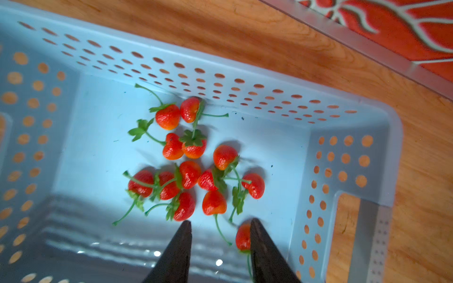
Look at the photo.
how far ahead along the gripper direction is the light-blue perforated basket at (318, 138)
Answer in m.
0.095 m

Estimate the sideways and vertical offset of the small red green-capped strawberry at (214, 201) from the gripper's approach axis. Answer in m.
left: 0.008 m and down: 0.034 m

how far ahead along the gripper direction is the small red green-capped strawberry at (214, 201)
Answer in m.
0.051 m

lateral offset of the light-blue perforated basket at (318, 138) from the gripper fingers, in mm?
right: 105 mm

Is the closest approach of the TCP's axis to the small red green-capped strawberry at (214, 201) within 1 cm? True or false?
false

